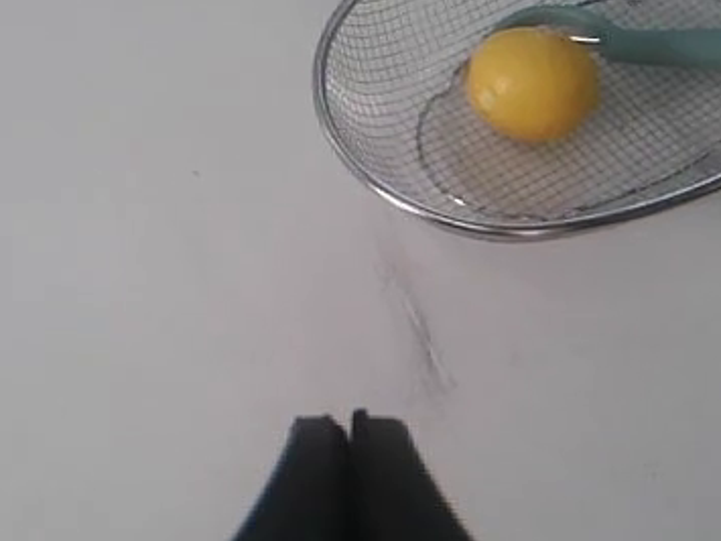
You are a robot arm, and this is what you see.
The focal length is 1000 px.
please estimate depth for the surface at (654, 515)
=> It's about 41.9 centimeters away.
Nearer to camera: the surface at (218, 106), or the lemon at (535, 84)?
=> It looks like the lemon at (535, 84) is nearer.
Checking: how far is the lemon at (535, 84) from the surface at (470, 324)?
=> Estimated: 11.9 centimeters.
how far away is the surface at (29, 133) from the surface at (654, 515)
=> Straight line: 38.3 centimeters.
I need to know if the surface at (29, 133) is closer than 130 centimeters to the camera.
=> Yes
Going by depth from the camera, is the surface at (472, 525) the nearer one relative to the surface at (352, 263)?
=> Yes
